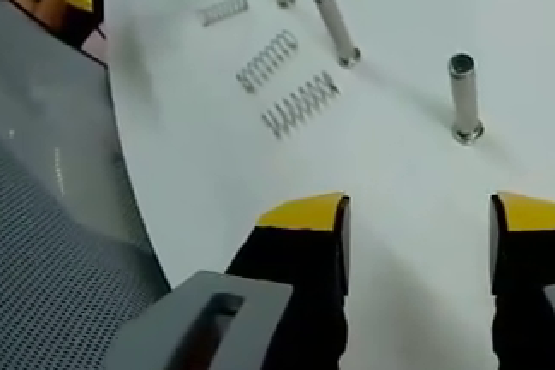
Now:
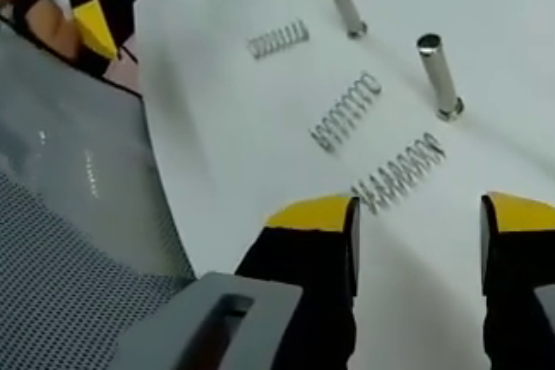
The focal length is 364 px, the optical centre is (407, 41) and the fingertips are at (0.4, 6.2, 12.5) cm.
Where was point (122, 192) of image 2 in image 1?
[87, 156]
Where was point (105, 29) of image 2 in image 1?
out of view
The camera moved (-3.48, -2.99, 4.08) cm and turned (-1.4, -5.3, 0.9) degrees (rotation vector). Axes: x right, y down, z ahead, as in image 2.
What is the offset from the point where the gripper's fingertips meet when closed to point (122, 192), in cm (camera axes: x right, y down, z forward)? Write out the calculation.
Same point in image 1: (87, 156)
Lens distortion: too large to triangulate
Depth by eye ≈ 19.5 cm
Right of the camera ≈ -21.7 cm
Down from the camera ≈ 11.5 cm
Offset = (right, down, depth) - fingertips = (-21.7, 11.5, 19.5) - (0.4, 6.2, 12.5) = (-22.1, 5.3, 7.0) cm
Between the fingers? no
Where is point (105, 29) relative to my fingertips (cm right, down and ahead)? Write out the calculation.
Same point in image 1: out of view, so can't triangulate
Depth by eye ≈ 15.8 cm
Right of the camera ≈ -17.6 cm
Down from the camera ≈ -0.7 cm
Offset = (right, down, depth) - fingertips = (-17.6, -0.7, 15.8) - (0.4, 6.2, 12.5) = (-18.0, -6.9, 3.3) cm
Between the fingers? no
